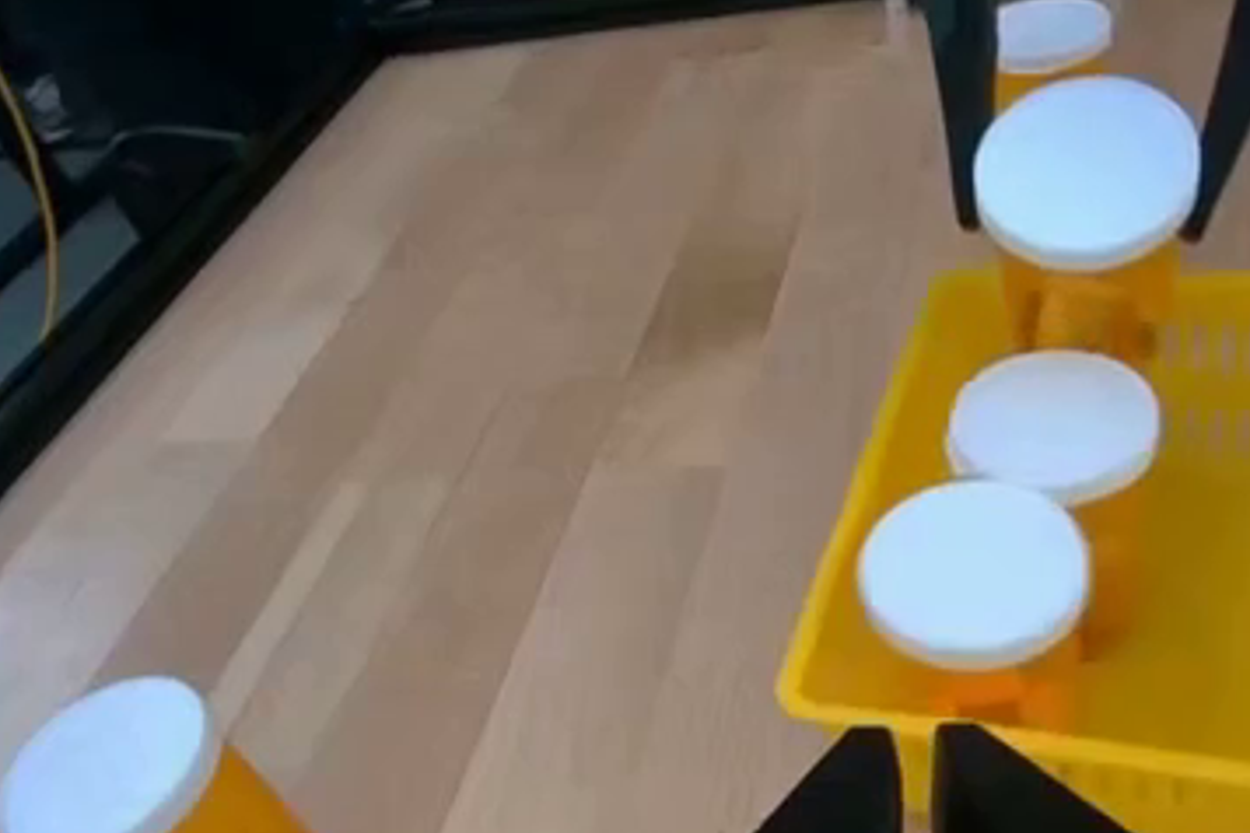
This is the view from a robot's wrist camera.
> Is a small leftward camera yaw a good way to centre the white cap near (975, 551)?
No
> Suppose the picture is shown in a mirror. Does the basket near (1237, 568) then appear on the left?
Yes
